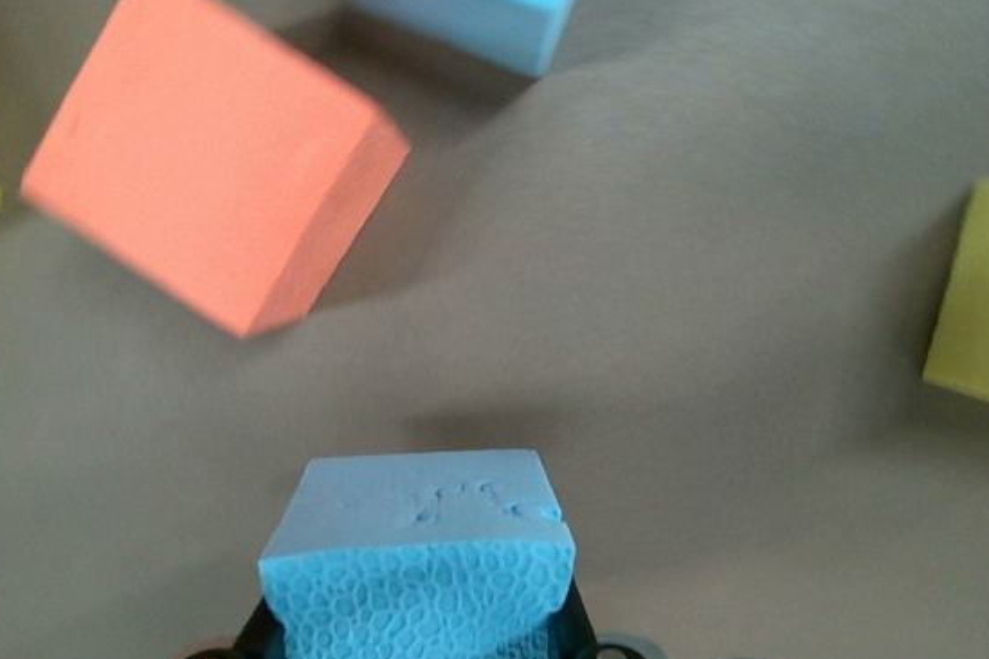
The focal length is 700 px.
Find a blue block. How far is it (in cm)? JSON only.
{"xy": [417, 573], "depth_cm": 12.4}
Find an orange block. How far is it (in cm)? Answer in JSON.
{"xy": [204, 152], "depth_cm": 15.5}
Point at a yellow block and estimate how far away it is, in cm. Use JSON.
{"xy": [984, 357], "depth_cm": 18.8}
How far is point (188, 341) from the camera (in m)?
0.218
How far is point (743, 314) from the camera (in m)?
0.213
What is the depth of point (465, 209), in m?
0.212
